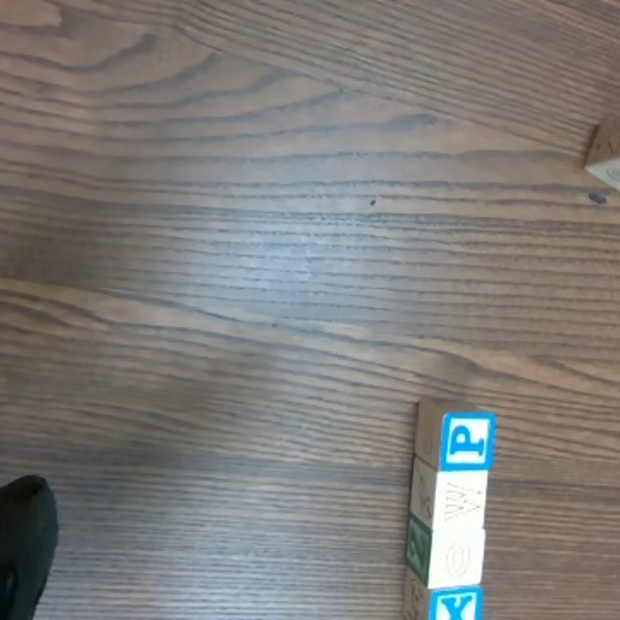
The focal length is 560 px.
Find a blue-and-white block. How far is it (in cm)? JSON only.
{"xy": [453, 438], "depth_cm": 27.9}
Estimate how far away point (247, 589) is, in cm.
28.4
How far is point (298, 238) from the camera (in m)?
0.282
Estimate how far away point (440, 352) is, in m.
0.308
